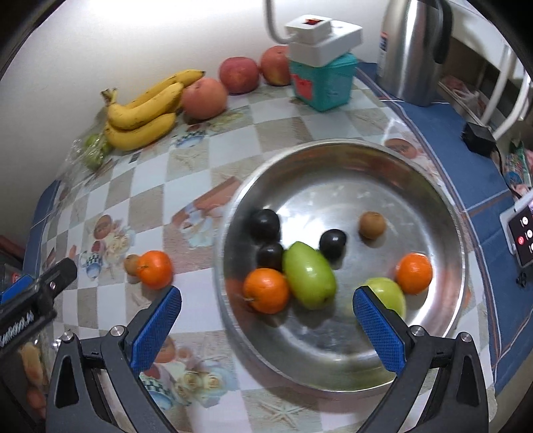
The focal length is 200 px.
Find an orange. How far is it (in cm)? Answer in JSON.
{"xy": [265, 289], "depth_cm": 14.5}
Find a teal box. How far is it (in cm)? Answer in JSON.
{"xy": [324, 88], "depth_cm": 21.3}
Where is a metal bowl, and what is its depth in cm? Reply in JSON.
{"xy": [319, 187], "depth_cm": 20.4}
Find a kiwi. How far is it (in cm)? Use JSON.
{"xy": [372, 224], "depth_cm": 16.1}
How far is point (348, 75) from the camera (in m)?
0.202
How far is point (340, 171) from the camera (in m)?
0.200
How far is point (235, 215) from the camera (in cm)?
17.6
